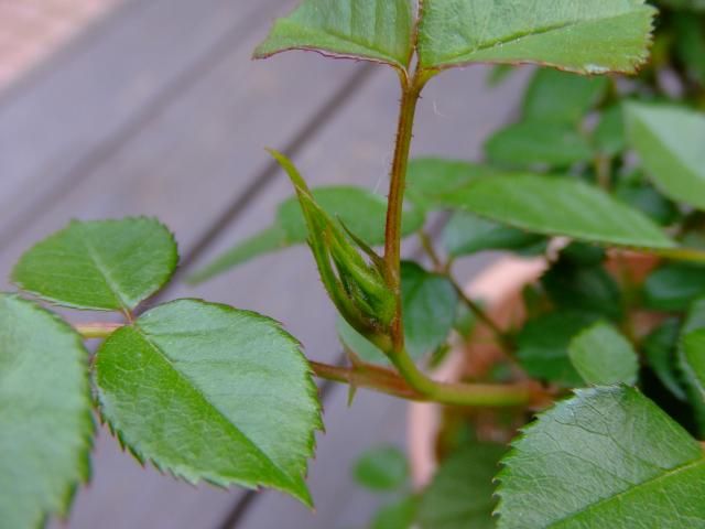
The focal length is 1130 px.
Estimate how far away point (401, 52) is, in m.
0.155
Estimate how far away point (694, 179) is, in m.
0.233
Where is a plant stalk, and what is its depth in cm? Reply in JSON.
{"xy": [432, 388], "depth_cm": 17.7}
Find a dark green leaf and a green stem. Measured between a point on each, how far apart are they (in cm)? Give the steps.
Dark green leaf: at (557, 209), depth: about 21.1 cm
Green stem: at (398, 198), depth: about 15.1 cm
Difference across the image: about 3.2 cm
Depth difference = 21.1 - 15.1 = 6.0 cm
Total distance = sqrt(difference across the image^2 + depth difference^2) = sqrt(3.2^2 + 6.0^2) = 6.8 cm
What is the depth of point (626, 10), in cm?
15.7
